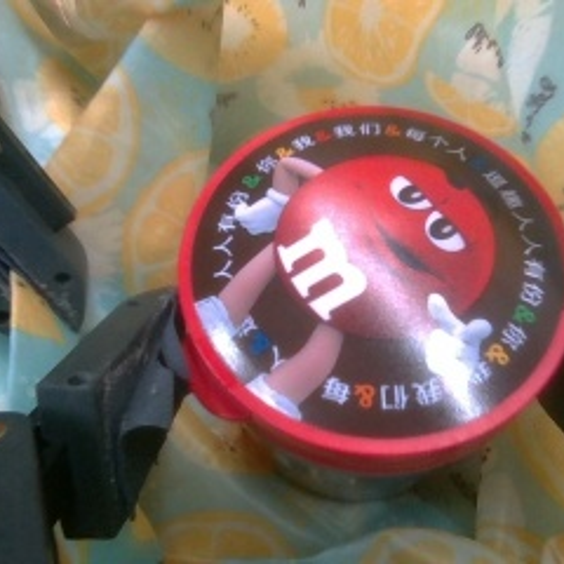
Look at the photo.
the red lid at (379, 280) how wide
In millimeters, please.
61 millimeters
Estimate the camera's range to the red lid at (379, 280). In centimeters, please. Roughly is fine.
8 centimeters
